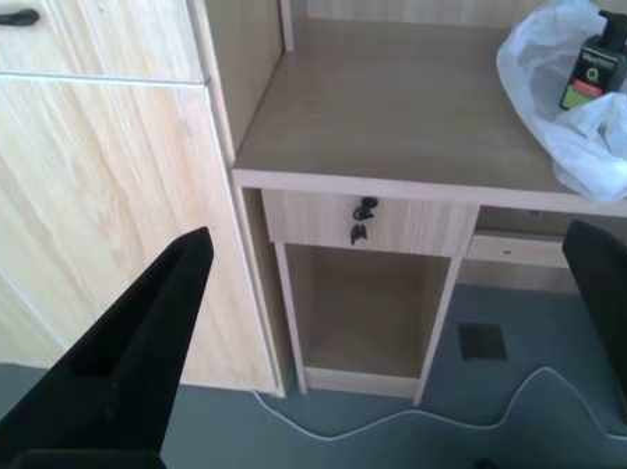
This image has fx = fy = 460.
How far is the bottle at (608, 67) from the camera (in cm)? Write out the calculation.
Real span: about 6.1 cm
Edges: (580, 54), (625, 76)
Span in the image = sqrt((625 - 580)^2 + (76 - 54)^2) = 50 px
Distance = focal length * real span / span in the image = 460 * 6.1 / 50 = 56.1 cm
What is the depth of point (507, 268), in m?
1.142
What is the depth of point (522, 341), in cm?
108.3
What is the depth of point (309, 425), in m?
0.962
